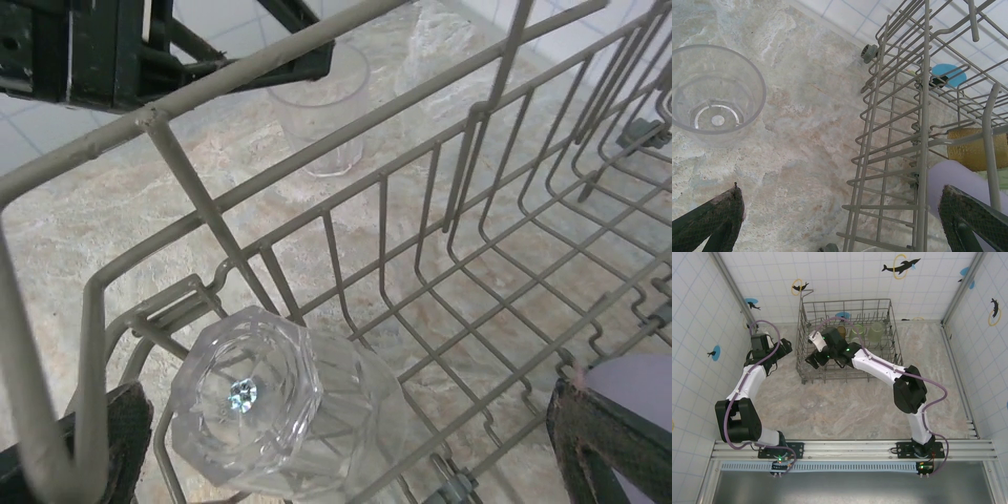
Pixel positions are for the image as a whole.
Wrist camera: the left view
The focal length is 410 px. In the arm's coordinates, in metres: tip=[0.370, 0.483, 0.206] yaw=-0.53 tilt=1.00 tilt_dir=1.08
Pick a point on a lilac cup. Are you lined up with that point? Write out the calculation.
Lilac cup: pixel (640, 383)
Spot straight below the gripper: (368, 465)
Gap right in the image ≈ 0.133 m
Gap up in the image ≈ 0.028 m
Image right, in the arm's axes = (cos(yaw), sin(yaw)) = (cos(-0.53), sin(-0.53)) = (0.863, -0.506)
Image up, in the arm's axes = (-sin(yaw), cos(yaw)) = (0.506, 0.863)
Move = gap right * image right + gap up * image up = 0.133 * (0.863, -0.506) + 0.028 * (0.506, 0.863) = (0.129, -0.043) m
Goal = tip + move = (0.370, 0.483) + (0.129, -0.043) = (0.499, 0.440) m
Length of the move = sqrt(0.129^2 + (-0.043)^2) = 0.136 m
Lined up (within 0.02 m)? 0.136 >= 0.02, so no
